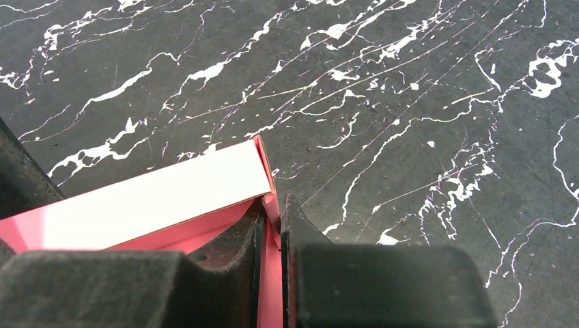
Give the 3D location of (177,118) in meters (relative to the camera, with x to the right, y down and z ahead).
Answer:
(-0.080, -0.034, 0.209)

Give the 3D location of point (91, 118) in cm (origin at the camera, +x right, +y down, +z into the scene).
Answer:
(-14.2, -3.5, 21.0)

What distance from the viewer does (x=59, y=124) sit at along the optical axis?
209mm

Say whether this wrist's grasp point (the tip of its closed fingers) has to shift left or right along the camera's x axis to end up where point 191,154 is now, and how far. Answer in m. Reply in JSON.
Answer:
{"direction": "left", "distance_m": 0.057}

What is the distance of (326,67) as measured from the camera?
226mm

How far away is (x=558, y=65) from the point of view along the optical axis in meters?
0.223

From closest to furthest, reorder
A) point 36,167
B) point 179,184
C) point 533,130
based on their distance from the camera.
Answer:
1. point 179,184
2. point 36,167
3. point 533,130

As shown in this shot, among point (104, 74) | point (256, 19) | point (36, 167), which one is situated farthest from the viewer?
point (256, 19)

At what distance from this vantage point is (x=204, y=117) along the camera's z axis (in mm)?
209

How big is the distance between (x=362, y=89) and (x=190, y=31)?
0.496 feet

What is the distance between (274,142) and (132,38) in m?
0.159

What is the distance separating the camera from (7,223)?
9.6 centimetres

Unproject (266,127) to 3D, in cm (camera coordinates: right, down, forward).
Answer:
(-1.6, -2.7, 20.4)

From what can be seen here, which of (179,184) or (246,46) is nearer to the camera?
(179,184)

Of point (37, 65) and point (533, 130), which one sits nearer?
point (533, 130)

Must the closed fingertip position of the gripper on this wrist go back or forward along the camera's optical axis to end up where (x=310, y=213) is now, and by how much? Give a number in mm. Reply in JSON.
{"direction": "forward", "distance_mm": 27}

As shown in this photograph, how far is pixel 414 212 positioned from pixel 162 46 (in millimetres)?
228

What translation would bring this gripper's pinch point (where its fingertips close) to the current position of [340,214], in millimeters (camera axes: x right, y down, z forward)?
(38, 11, 27)

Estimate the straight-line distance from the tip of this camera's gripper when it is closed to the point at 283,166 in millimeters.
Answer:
45

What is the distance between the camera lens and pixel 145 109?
213mm

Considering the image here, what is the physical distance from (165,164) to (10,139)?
0.080 meters

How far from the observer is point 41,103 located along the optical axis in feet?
0.714

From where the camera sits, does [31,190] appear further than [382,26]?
No

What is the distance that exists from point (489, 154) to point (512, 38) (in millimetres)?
117

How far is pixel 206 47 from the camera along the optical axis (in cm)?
23.9

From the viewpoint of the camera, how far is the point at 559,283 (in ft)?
0.514

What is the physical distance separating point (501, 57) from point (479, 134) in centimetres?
7.9
